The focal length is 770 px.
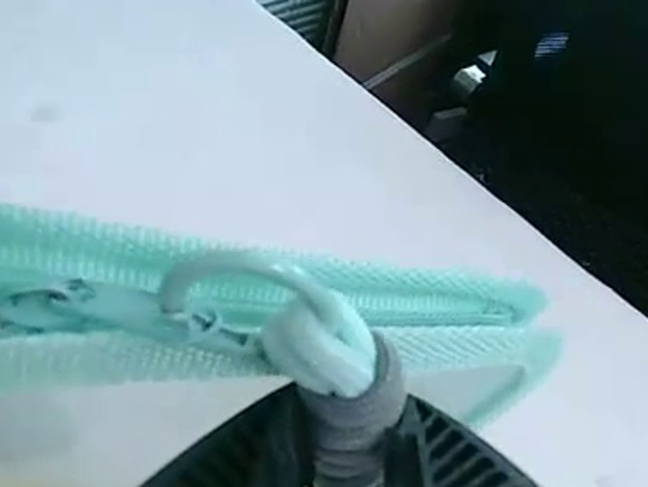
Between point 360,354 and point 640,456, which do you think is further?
point 640,456

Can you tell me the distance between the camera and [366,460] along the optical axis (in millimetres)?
130

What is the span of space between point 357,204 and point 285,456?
0.343 m

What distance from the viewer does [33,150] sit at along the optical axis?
16.39 inches

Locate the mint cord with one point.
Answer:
(333, 348)

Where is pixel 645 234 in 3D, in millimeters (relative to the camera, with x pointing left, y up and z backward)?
(-278, 9, -651)

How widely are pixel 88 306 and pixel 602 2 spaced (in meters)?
0.557

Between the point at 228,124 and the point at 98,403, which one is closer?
the point at 98,403

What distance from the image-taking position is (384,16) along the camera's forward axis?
124.6cm

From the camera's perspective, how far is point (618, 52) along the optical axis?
0.592m

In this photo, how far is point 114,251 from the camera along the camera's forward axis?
0.435 ft

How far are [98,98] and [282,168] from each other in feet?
0.359

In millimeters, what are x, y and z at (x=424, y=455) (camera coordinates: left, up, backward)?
(-15, -32, -116)

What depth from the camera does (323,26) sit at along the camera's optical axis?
3.974ft

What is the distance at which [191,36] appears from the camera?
0.520 meters

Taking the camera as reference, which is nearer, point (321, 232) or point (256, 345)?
point (256, 345)

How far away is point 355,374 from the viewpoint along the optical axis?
123 mm
